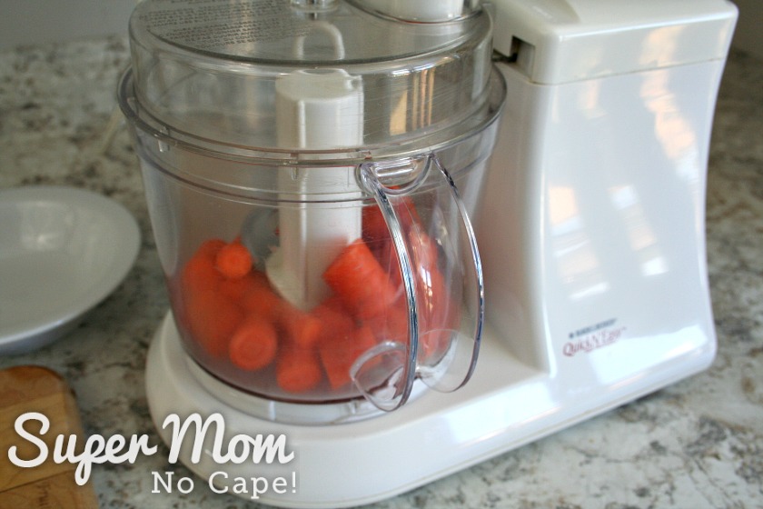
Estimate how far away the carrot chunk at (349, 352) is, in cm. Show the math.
Opposite edges: (321, 363), (376, 342)
Real size ≈ 3.6 cm
Size in pixels = √((376 - 321)² + (363 - 342)²) = 59 px
Focal length ≈ 720 px
Depth = focal length × real size / size in pixels = 720 × 3.6 / 59 = 43.9 cm
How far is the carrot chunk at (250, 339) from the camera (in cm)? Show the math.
Opposite edges: (253, 315), (253, 370)
Real size ≈ 3.4 cm
Size in pixels = 370 - 315 = 55 px
Depth = focal length × real size / size in pixels = 720 × 3.4 / 55 = 44.5 cm
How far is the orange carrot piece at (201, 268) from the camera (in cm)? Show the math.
Opposite edges: (207, 240), (207, 290)
Real size ≈ 3.1 cm
Size in pixels = 290 - 240 = 50 px
Depth = focal length × real size / size in pixels = 720 × 3.1 / 50 = 44.6 cm
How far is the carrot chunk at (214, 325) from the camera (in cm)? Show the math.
Opposite edges: (215, 294), (215, 357)
Real size ≈ 4.0 cm
Size in pixels = 357 - 294 = 63 px
Depth = focal length × real size / size in pixels = 720 × 4.0 / 63 = 45.7 cm
